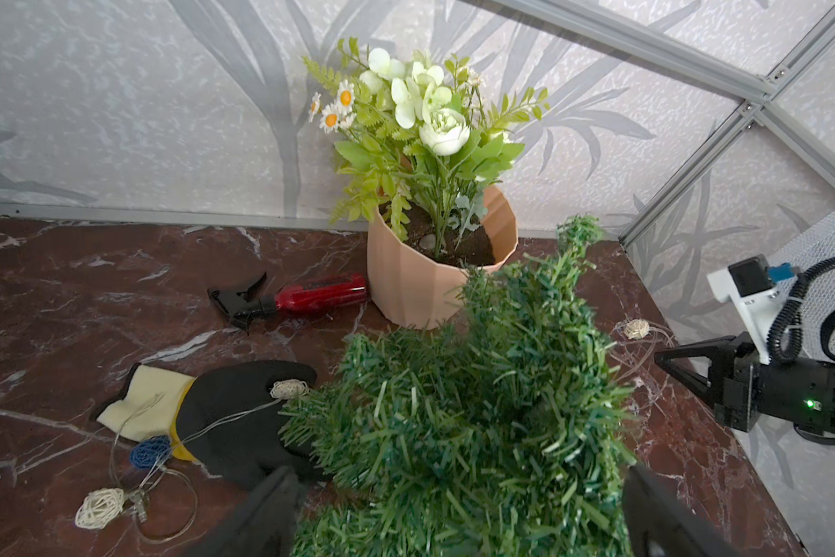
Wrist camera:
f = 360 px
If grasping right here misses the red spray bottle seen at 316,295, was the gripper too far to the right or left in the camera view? Right
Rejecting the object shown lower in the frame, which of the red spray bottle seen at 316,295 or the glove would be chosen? The red spray bottle
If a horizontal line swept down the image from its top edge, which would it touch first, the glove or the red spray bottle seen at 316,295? The red spray bottle
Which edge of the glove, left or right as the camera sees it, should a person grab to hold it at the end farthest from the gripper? Left
